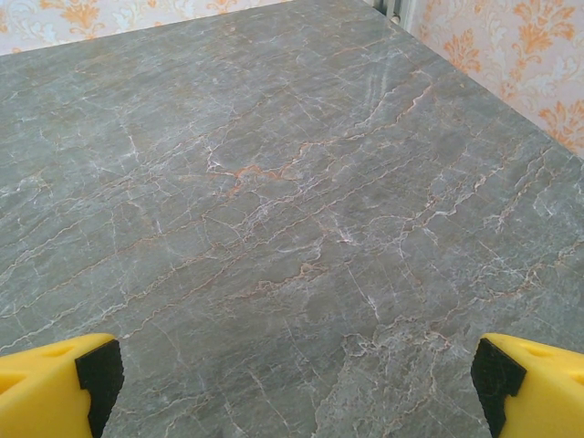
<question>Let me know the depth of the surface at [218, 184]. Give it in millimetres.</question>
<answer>225 millimetres</answer>
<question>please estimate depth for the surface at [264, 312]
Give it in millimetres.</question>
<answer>169 millimetres</answer>
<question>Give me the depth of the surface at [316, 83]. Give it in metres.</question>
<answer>0.297 metres</answer>
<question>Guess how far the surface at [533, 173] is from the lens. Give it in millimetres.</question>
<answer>221 millimetres</answer>
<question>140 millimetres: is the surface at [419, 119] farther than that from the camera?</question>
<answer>Yes</answer>
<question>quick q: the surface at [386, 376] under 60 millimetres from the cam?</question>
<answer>No</answer>
